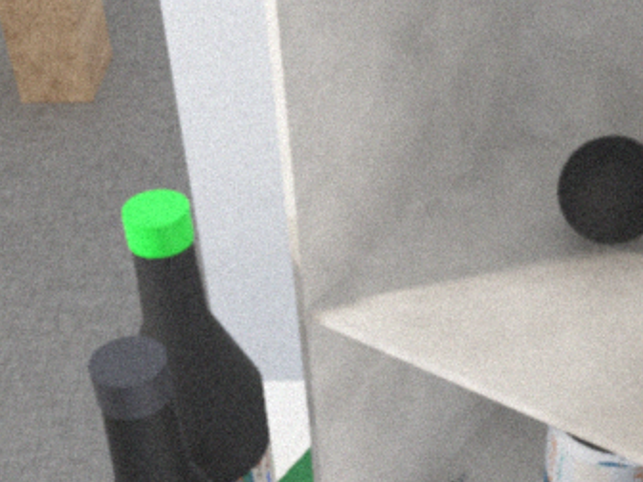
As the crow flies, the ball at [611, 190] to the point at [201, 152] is 44.9 centimetres.
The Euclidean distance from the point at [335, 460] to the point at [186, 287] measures 16.3 centimetres.
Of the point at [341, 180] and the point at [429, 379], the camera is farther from the point at [429, 379].
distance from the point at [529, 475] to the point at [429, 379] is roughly 11.9 centimetres
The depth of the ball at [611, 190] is 55.5 centimetres.
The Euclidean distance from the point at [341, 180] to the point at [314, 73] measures 6.5 centimetres.
